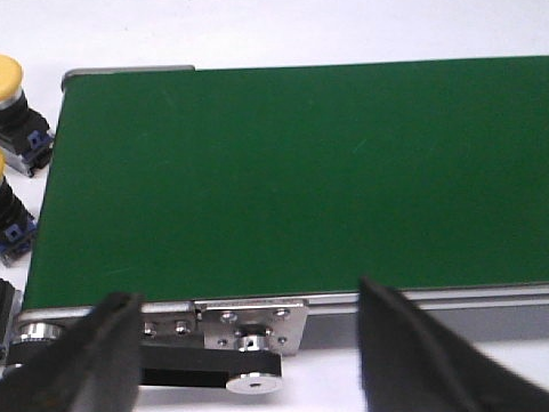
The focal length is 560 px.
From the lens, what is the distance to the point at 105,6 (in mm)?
466

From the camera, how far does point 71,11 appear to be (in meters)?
0.463

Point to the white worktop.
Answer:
(362, 16)

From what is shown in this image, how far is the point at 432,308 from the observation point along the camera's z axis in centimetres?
27.1

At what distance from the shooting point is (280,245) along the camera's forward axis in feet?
0.878

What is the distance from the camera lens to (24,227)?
0.326 meters

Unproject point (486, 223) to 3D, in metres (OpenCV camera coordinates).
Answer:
(0.103, 0.008, 0.278)

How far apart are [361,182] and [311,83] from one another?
2.91 inches

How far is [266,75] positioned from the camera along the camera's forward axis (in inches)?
12.99

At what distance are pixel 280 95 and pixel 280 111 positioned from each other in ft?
0.040

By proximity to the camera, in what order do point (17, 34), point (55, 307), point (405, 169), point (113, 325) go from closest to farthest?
point (113, 325), point (55, 307), point (405, 169), point (17, 34)

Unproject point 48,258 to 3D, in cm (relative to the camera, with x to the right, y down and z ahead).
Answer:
(-10.6, 2.5, 26.0)

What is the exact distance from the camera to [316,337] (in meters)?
0.305

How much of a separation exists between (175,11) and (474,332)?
1.104 feet

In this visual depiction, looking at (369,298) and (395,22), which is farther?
(395,22)

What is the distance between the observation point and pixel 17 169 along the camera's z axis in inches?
14.61

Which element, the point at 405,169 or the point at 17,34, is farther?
the point at 17,34

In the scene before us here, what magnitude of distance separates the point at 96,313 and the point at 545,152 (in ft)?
0.882
